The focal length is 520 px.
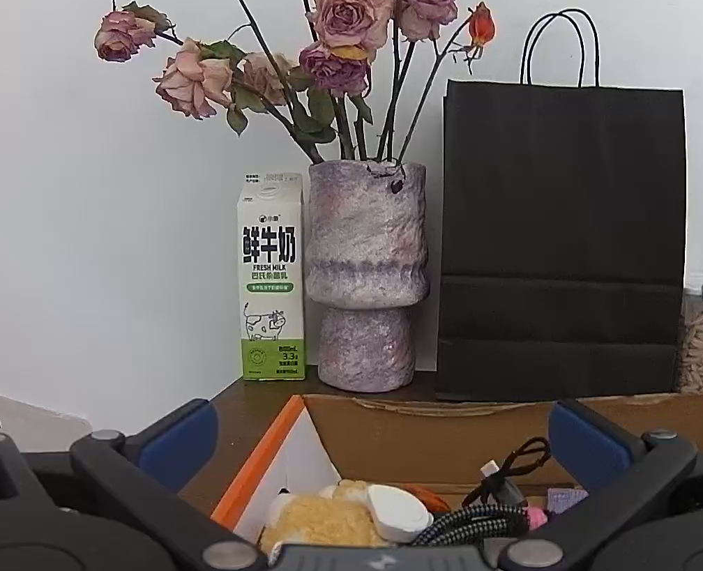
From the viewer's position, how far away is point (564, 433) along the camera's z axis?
4.90 inches

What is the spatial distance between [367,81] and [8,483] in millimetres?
451

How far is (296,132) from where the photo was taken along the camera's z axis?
518 mm

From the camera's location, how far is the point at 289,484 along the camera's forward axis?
275 millimetres

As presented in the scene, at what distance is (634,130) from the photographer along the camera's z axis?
17.88 inches

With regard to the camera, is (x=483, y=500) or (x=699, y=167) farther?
(x=699, y=167)

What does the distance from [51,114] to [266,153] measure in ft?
1.367

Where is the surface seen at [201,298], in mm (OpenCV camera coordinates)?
(-211, 19, 712)

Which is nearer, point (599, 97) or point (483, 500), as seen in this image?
point (483, 500)

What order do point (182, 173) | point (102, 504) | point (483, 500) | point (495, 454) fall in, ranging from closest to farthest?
1. point (102, 504)
2. point (483, 500)
3. point (495, 454)
4. point (182, 173)

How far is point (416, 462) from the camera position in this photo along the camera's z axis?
34.3 centimetres

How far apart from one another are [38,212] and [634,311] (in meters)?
0.884

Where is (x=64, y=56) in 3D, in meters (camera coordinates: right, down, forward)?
(-0.486, -0.376, 0.715)

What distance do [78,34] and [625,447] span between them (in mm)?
912

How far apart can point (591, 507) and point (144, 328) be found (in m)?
0.759

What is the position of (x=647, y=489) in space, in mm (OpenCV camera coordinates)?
(47, 34, 70)

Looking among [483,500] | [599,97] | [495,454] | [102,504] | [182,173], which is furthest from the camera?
[182,173]

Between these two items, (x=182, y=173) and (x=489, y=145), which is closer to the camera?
(x=489, y=145)

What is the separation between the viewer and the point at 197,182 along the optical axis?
27.14 inches

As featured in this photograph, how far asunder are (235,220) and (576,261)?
43.3cm

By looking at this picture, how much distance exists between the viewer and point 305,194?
1.947ft

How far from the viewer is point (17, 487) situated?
0.068m

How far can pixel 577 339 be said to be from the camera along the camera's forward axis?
494 mm
